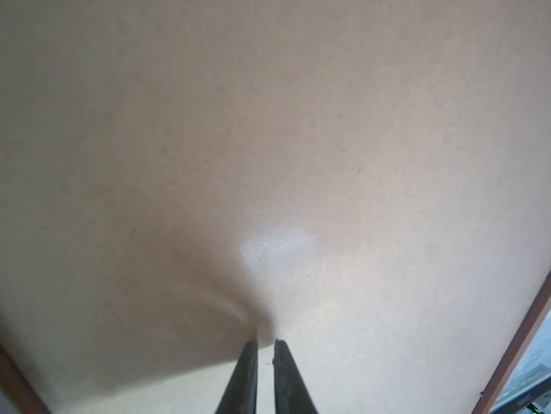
| distance camera to pixel <345, 214> | 9 cm |
| depth at pixel <350, 148> | 8 cm |
| pixel <345, 214> to pixel <24, 234> straight line | 10 cm |
| depth of pixel <366, 22> | 7 cm |
